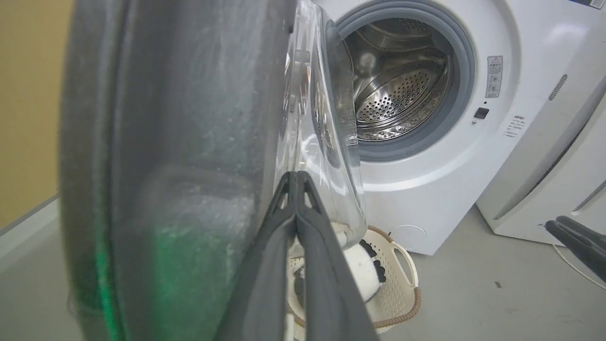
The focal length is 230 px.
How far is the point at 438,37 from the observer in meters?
0.44

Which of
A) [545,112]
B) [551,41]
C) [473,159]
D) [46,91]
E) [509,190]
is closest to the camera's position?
[551,41]

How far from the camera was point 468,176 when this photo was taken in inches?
21.05

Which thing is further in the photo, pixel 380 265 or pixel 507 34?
pixel 380 265

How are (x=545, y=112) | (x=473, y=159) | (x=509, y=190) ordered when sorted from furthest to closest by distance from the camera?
1. (x=509, y=190)
2. (x=545, y=112)
3. (x=473, y=159)

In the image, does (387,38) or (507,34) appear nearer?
(507,34)

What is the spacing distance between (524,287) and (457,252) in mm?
208

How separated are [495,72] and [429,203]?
1.080ft

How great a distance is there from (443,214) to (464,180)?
117 mm

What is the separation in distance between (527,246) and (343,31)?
103.1cm

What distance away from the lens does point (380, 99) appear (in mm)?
846

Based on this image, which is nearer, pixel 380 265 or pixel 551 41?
pixel 551 41

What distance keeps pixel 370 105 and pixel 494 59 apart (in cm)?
46.5

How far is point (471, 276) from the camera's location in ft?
2.28

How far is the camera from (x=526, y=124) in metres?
0.45

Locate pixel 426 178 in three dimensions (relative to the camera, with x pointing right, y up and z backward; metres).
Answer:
(0.311, -0.032, -0.565)

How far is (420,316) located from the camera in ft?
1.92

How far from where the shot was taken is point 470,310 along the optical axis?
608 mm

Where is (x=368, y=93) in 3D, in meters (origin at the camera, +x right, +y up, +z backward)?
(0.248, 0.265, -0.846)

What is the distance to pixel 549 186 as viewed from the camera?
26.82 inches

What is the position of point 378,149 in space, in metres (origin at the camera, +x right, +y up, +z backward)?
(0.192, 0.039, -0.570)

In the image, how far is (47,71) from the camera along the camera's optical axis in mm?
581

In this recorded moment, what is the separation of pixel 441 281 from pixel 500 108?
1.681 ft
